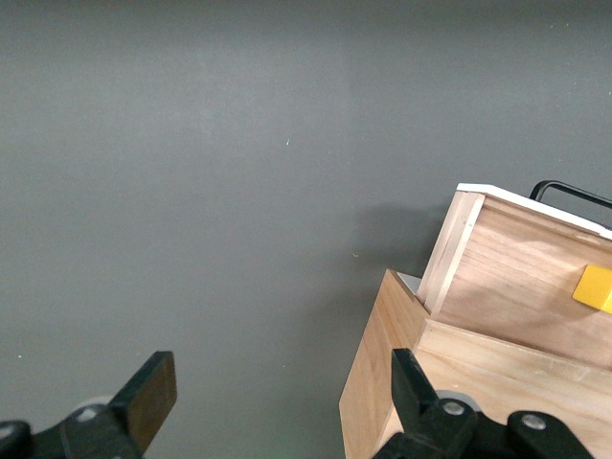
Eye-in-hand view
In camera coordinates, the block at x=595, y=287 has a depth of 45 centimeters.
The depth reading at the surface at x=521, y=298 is 47 centimeters.
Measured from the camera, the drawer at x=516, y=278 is 47 centimeters away.
